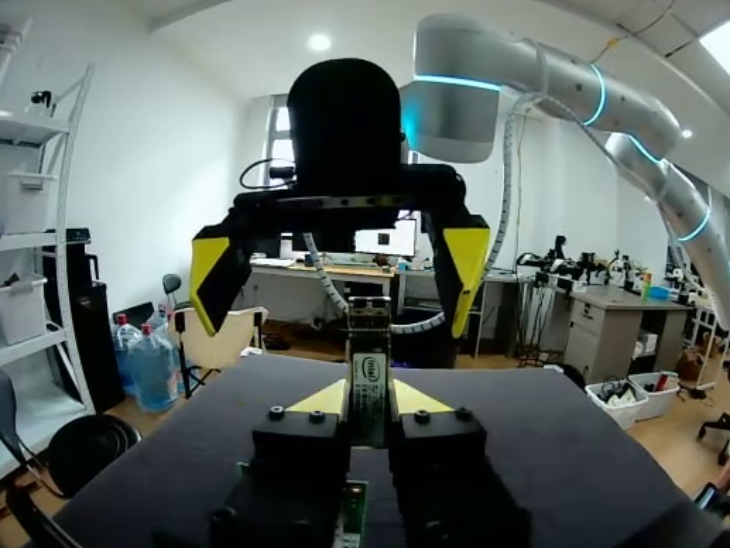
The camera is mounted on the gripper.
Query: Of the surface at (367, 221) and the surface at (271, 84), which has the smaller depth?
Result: the surface at (367, 221)
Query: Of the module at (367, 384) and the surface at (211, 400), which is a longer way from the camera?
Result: the surface at (211, 400)
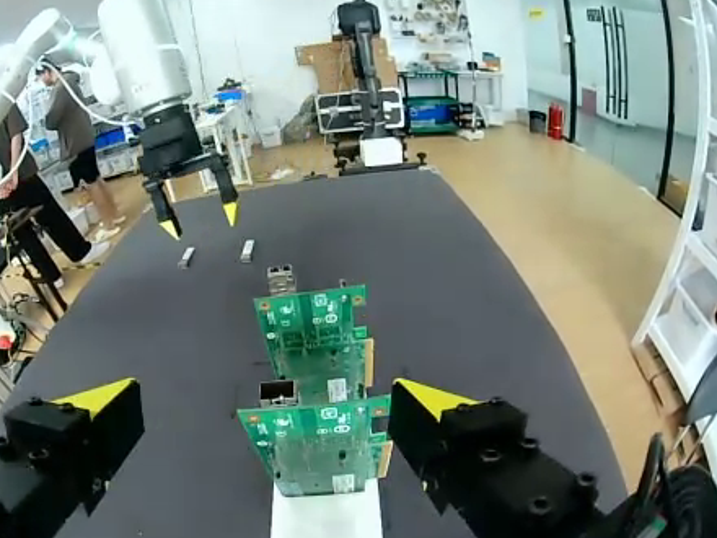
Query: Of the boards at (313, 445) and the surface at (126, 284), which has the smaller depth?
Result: the boards at (313, 445)
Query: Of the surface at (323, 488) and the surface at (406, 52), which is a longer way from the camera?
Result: the surface at (406, 52)
